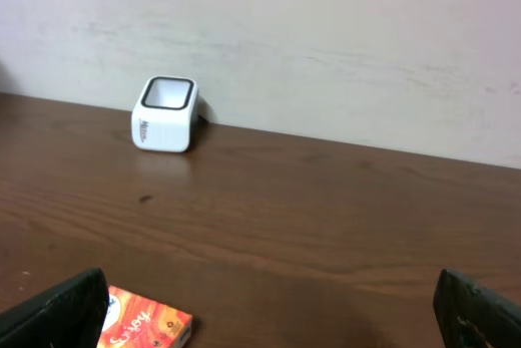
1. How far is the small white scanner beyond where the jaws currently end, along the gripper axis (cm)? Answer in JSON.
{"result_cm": 40.8}
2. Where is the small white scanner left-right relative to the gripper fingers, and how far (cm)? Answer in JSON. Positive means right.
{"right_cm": -15.6}
